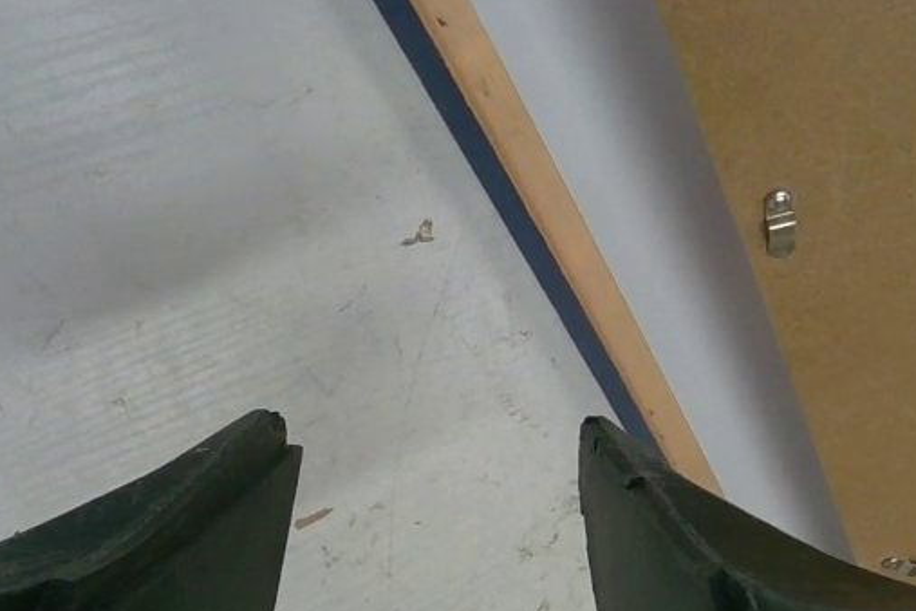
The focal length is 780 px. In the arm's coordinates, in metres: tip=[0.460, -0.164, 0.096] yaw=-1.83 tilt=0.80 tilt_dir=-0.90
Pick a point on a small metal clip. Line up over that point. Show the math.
Small metal clip: at (779, 199)
Where the gripper would land: (287, 331)
Error right in the picture ≈ 0.140 m
Error up in the picture ≈ 0.034 m
Picture right, in the arm's axes = (cos(yaw), sin(yaw)) = (cos(-1.83), sin(-1.83)) = (-0.256, -0.967)
Picture up, in the arm's axes = (-sin(yaw), cos(yaw)) = (0.967, -0.256)
Move = error right × picture right + error up × picture up = 0.140 × (-0.256, -0.967) + 0.034 × (0.967, -0.256) = (-0.003, -0.144) m
Target = tip + move = (0.460, -0.164) + (-0.003, -0.144) = (0.457, -0.308) m
Distance to move = √((-0.003)² + (-0.144)²) = 0.144 m
Lined up already (within 0.02 m)? 0.144 ≥ 0.02, so no
